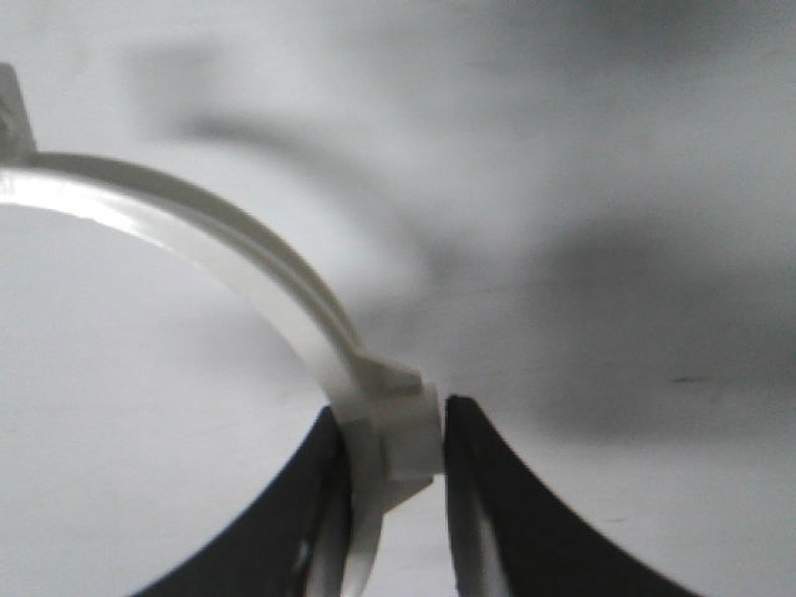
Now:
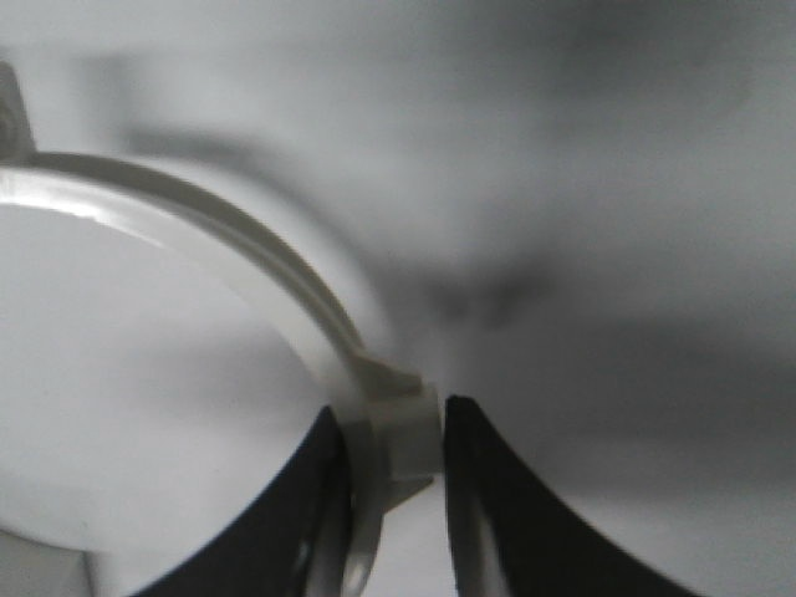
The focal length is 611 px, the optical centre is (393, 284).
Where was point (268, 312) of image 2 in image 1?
moved
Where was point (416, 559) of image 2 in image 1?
out of view
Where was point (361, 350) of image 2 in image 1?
moved
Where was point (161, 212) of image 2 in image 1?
moved
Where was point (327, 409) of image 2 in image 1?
on the gripper
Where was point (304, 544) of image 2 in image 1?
on the gripper
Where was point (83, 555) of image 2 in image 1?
out of view
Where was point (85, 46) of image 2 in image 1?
out of view
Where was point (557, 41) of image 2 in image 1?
out of view
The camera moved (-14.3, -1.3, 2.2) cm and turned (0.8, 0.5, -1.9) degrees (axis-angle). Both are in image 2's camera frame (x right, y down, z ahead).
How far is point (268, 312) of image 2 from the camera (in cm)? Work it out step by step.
In image 1: it moved, so can't triangulate
Depth by eye ≈ 10.0 cm
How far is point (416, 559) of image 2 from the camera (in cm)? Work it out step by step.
In image 1: out of view, so can't triangulate
Depth by eye ≈ 16.2 cm
